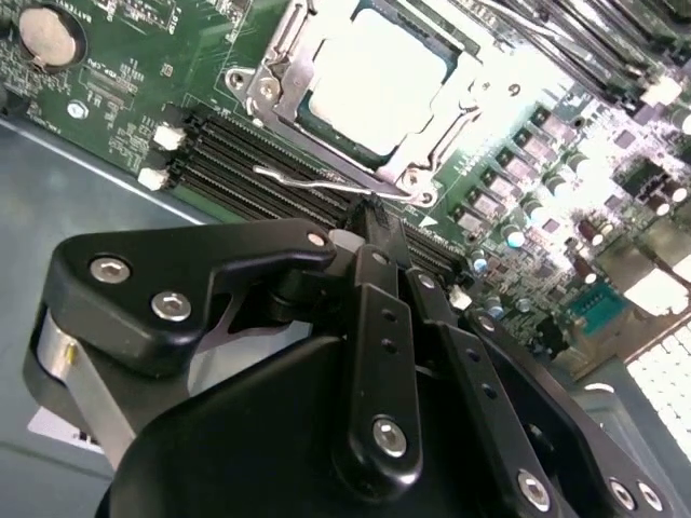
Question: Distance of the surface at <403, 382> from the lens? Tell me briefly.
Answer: 7.6 centimetres.

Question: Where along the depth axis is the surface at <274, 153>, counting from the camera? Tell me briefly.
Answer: Depth: 18.6 centimetres.

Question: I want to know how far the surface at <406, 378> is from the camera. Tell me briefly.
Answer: About 7.7 centimetres.

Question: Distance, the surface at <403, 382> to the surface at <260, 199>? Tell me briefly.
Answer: 14.0 centimetres

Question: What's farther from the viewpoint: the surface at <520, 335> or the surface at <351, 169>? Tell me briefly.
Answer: The surface at <520, 335> is further.

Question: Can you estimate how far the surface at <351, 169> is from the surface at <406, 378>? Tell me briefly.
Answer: My estimate is 12.7 centimetres.

